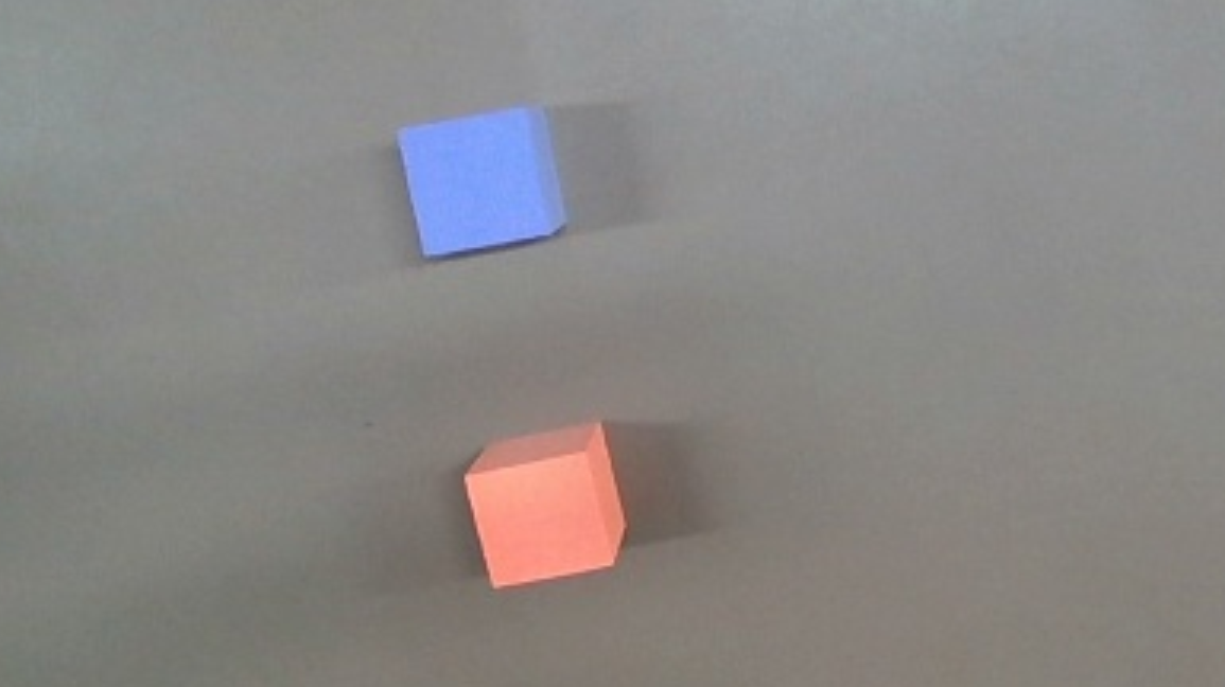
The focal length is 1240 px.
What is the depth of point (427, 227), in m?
0.572
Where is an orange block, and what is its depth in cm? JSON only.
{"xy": [542, 491], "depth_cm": 60.2}
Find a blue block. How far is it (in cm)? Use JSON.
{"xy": [485, 173], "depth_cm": 56.7}
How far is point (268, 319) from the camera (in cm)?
64.0
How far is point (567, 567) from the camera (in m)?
0.610
